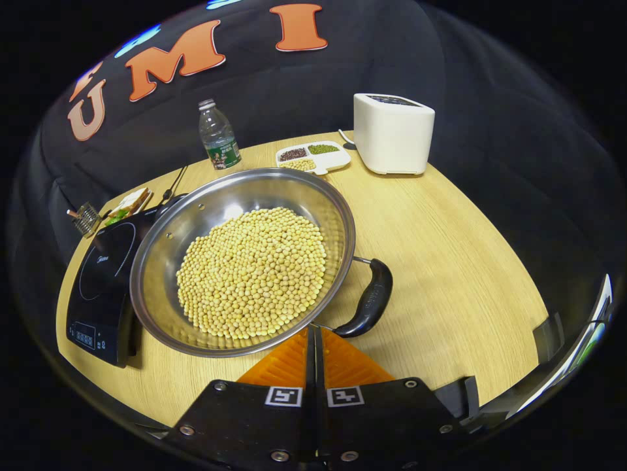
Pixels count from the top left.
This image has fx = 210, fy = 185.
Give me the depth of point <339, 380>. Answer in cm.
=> I'd estimate 7.7 centimeters.
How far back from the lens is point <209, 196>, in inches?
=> I'd say 11.1 inches.
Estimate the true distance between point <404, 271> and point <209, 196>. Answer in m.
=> Around 0.291 meters, point to point.
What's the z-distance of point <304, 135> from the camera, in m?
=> The camera is 0.613 meters from point <304, 135>.
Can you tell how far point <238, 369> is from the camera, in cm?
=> It's about 16.4 centimeters away.
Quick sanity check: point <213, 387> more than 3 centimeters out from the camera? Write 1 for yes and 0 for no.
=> 1
